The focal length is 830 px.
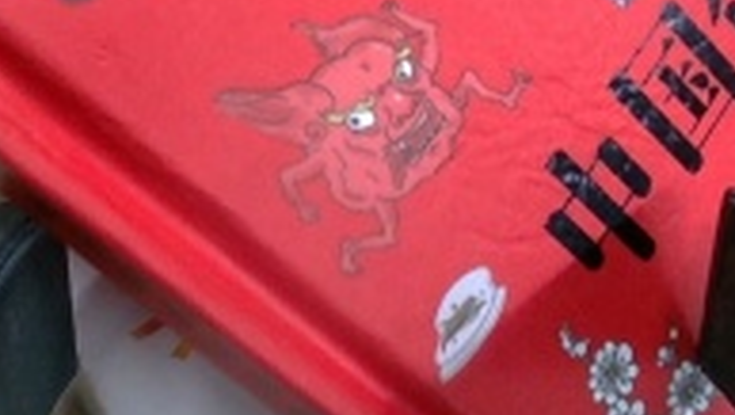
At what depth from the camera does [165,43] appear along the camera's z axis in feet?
0.261

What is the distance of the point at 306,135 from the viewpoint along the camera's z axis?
0.280 feet

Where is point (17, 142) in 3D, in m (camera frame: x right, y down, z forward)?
(-0.032, -0.006, 0.074)

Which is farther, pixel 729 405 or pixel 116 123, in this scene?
pixel 729 405

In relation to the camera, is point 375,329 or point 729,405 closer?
point 375,329

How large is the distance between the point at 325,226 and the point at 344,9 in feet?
0.077

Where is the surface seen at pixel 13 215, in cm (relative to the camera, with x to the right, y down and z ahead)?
(-3.7, 0.1, 8.3)

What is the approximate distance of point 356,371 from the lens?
8.6 centimetres

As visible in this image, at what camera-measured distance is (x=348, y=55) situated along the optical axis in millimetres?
88

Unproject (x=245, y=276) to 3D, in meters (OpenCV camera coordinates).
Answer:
(-0.012, 0.007, 0.083)

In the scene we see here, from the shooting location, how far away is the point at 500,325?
9.3 centimetres

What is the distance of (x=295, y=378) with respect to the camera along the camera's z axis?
0.270 feet

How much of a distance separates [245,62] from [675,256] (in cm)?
5.9

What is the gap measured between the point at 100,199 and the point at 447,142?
0.038 m

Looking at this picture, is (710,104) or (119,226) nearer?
(119,226)

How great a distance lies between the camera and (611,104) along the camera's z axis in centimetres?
10.3

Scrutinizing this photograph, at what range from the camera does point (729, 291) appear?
9.7cm

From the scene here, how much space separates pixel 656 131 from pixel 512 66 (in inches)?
0.88

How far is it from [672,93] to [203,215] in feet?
0.207

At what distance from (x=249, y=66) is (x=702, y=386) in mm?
68

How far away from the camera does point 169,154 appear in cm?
7.9
